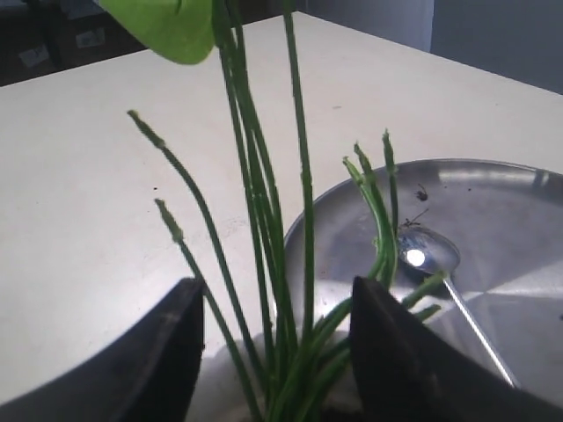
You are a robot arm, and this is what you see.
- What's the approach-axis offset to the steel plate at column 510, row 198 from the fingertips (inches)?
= 8.1
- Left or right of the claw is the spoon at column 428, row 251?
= right
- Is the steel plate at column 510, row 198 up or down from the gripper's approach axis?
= down
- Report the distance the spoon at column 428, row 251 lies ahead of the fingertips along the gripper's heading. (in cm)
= 16.3
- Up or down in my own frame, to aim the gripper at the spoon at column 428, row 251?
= down
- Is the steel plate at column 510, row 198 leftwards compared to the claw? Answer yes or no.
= no
